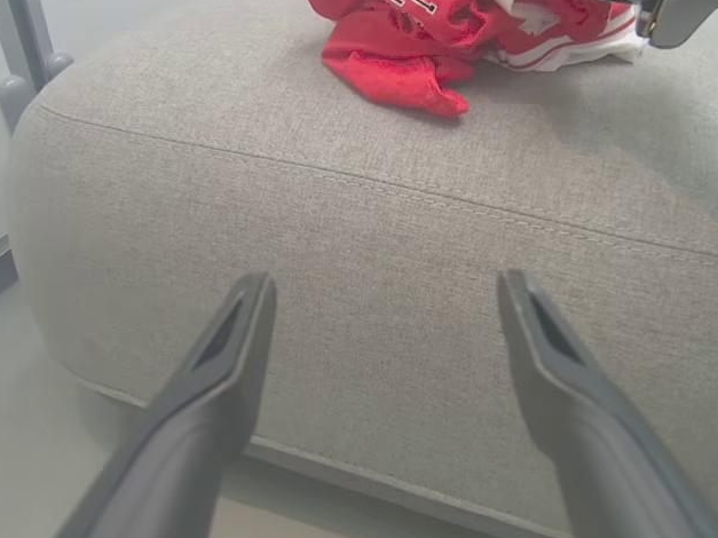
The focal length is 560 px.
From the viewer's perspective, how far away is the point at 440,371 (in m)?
0.312

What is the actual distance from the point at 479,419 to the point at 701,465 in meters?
0.122

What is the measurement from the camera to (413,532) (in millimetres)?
488

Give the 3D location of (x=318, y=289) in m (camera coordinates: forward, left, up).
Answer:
(0.311, 0.021, -0.011)

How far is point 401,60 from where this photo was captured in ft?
1.044

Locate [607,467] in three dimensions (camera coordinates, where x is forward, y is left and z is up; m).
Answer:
(0.065, -0.030, -0.024)

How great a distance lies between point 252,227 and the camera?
311mm

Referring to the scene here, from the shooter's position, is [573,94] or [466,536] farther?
[466,536]

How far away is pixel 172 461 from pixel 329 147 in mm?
252

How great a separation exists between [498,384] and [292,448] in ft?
0.547

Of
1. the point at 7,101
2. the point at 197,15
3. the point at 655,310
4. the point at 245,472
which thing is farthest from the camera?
the point at 7,101

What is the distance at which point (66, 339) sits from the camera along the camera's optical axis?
1.366 ft

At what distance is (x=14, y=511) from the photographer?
49.8 centimetres

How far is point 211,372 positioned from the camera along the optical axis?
8.3 cm

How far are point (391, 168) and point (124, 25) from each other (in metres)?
0.662

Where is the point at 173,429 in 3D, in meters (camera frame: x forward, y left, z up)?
(0.074, 0.024, -0.021)

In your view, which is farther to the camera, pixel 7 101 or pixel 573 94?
pixel 7 101

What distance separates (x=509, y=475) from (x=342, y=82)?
0.856 feet

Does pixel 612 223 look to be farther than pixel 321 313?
No

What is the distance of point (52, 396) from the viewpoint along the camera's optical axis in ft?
1.950

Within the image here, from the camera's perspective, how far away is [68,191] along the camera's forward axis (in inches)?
13.72

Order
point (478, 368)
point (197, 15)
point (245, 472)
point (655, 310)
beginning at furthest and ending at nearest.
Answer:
point (245, 472), point (197, 15), point (478, 368), point (655, 310)

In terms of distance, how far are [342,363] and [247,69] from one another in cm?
19.1
